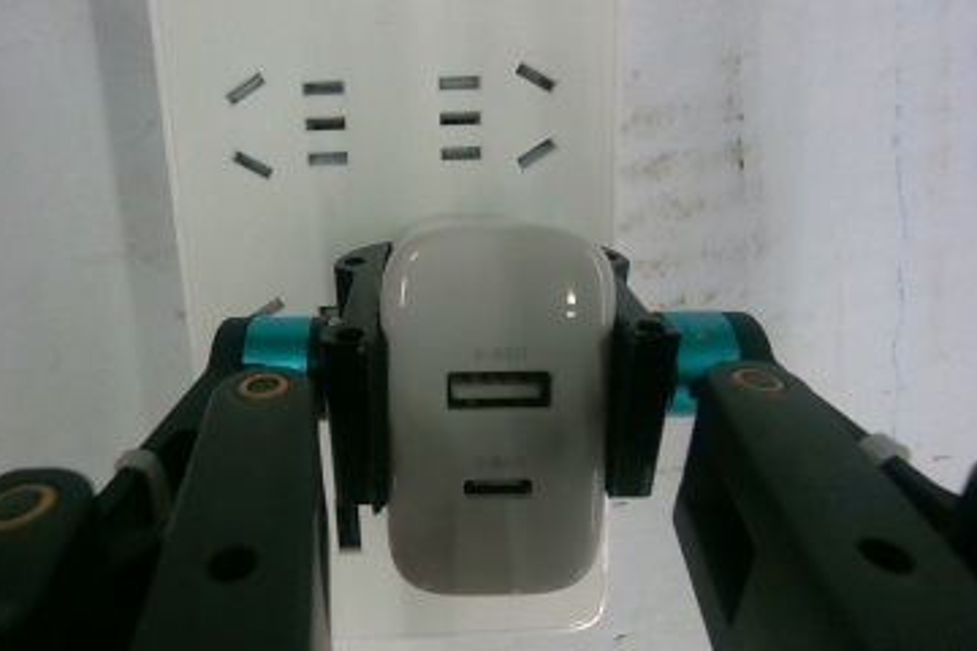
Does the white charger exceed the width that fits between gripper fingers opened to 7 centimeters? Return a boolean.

False

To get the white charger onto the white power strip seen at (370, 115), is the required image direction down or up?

up

